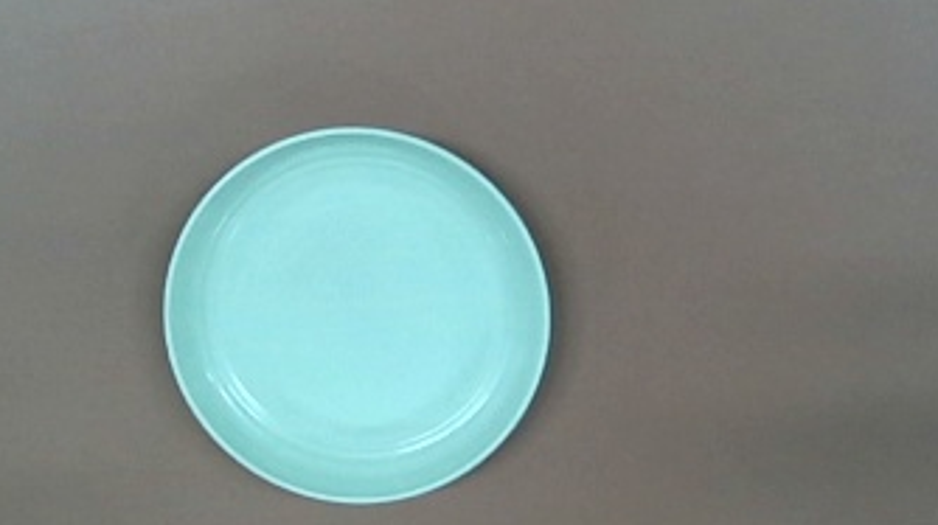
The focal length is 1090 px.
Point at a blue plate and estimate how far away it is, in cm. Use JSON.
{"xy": [358, 287], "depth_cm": 57.6}
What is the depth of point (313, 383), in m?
0.584
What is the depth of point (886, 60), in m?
0.554
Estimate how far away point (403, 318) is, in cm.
57.8
